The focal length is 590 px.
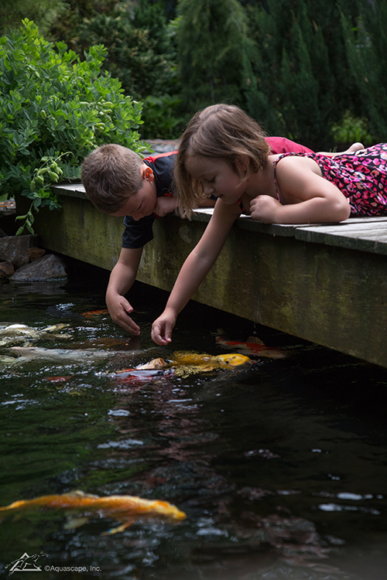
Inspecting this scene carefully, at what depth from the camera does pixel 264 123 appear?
31.4 feet

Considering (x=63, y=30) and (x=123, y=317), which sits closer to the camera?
(x=123, y=317)

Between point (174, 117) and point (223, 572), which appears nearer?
point (223, 572)

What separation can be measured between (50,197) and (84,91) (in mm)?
1062

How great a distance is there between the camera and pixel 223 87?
1156cm

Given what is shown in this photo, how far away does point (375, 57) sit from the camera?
7.55m

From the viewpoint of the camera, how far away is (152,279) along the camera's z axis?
3.71m

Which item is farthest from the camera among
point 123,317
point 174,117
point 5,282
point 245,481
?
point 174,117

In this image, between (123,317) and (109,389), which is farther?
(123,317)

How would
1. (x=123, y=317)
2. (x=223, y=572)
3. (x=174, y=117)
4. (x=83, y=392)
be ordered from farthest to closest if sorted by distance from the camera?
(x=174, y=117) → (x=123, y=317) → (x=83, y=392) → (x=223, y=572)

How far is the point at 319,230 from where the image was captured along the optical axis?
2.25m

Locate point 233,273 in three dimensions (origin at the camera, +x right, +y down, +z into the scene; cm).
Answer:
(20, -8, 292)

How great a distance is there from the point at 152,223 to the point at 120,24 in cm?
1065

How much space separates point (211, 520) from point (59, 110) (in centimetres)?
378

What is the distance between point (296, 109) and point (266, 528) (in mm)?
8265

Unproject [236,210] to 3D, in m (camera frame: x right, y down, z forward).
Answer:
(0.19, -0.36, 2.67)

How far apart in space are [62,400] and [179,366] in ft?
1.95

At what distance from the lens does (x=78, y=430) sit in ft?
6.87

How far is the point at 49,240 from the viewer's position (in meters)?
5.24

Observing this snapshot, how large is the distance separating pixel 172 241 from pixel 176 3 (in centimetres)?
1503

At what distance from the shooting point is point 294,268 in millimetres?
2477

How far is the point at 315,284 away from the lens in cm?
236

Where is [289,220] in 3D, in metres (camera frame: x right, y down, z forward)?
(0.39, -0.28, 2.41)
